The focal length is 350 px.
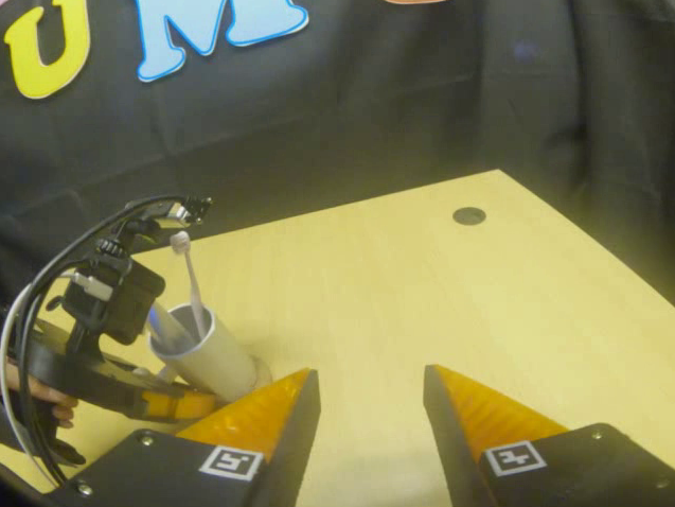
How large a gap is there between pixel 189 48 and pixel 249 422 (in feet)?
2.18

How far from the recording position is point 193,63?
0.50 metres

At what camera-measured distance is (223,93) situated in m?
0.54

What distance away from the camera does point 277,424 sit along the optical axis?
0.10 metres

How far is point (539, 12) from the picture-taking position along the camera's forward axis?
1.261ft

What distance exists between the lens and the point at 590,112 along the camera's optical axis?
0.45m

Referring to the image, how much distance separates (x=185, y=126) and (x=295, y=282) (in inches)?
16.29

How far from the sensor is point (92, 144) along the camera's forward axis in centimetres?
56.2

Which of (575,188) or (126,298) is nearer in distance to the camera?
(126,298)

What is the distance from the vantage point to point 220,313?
16.24 inches

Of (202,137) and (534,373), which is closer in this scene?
(534,373)

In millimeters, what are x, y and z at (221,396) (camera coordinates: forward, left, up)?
(278, 109, -152)

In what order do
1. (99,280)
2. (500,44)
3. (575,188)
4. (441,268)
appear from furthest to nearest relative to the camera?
(575,188)
(500,44)
(441,268)
(99,280)

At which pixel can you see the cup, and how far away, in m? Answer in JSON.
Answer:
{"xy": [207, 354], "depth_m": 0.258}

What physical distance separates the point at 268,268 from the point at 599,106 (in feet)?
2.14

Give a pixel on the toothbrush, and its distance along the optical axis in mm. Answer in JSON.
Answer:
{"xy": [196, 302], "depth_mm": 281}

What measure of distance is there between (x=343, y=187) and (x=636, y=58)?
640 millimetres

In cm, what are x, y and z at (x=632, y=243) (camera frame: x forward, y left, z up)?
(48.7, -57.9, 0.3)

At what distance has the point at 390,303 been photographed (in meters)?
0.37
